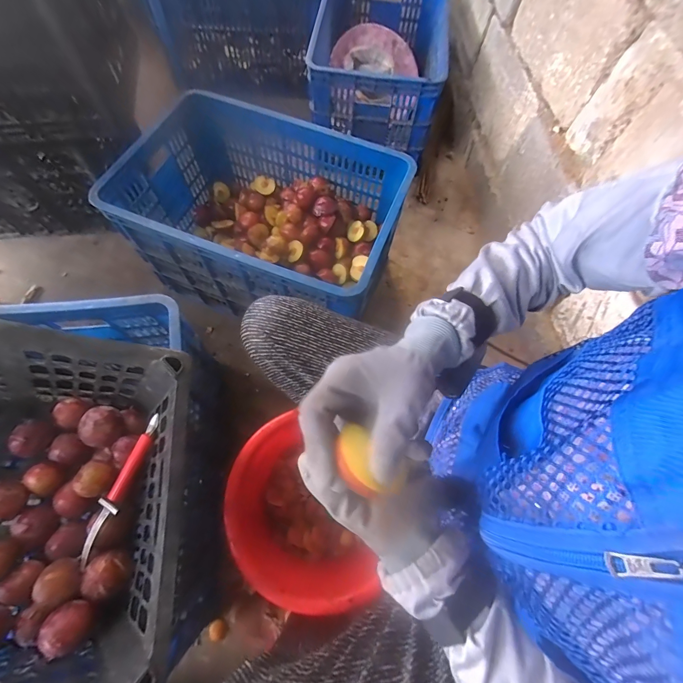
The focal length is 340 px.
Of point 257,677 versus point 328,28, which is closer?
point 257,677

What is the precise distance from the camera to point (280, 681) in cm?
31.0

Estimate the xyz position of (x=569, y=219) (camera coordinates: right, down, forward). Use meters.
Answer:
(0.190, -0.102, 0.285)

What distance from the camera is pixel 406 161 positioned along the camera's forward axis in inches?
27.54

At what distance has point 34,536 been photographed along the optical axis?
0.46 meters

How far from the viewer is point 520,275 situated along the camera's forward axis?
1.012 ft

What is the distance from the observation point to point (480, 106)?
1.00m

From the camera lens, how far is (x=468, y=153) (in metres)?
1.06

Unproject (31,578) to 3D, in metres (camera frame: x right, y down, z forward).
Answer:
(-0.402, 0.307, 0.443)

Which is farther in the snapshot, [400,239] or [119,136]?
[400,239]

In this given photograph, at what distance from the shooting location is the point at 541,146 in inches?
28.14

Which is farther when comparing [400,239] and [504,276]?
[400,239]

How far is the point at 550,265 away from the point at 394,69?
3.646ft

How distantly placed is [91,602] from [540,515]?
1.774ft

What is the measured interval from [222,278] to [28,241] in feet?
2.22

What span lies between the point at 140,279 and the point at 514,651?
975 mm

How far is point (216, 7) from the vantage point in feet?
3.32

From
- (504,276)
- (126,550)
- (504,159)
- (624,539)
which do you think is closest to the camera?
(624,539)

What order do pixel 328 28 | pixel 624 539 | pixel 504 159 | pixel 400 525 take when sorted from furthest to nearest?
1. pixel 328 28
2. pixel 504 159
3. pixel 400 525
4. pixel 624 539

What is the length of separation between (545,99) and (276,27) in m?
0.86

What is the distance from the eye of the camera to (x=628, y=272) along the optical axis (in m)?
0.25

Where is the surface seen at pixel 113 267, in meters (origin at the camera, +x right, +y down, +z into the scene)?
(-0.606, -0.197, 0.906)

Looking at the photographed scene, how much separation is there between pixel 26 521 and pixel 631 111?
41.30 inches
